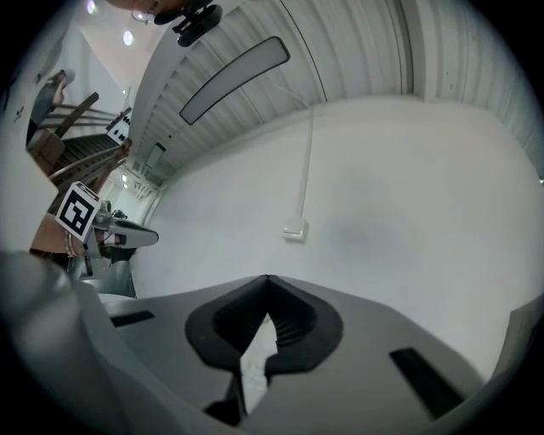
Input: Given 2200 millimeters, is point (x=256, y=102) nearer the camera than that?
Output: yes
Input: Looking at this photo, what's the depth of point (x=189, y=155)?
Output: 2102 millimeters
Input: For point (x=386, y=173) and point (x=327, y=110), which is farther from the camera?
Output: point (x=327, y=110)
Input: Can you tell how far point (x=300, y=153) is from the camera?
Output: 728 millimeters
Input: Given point (x=179, y=118) and point (x=359, y=177), return the one farther from the camera.
Output: point (x=179, y=118)
Input: Point (x=189, y=155) from point (x=386, y=173), distance?
Output: 2829 millimeters
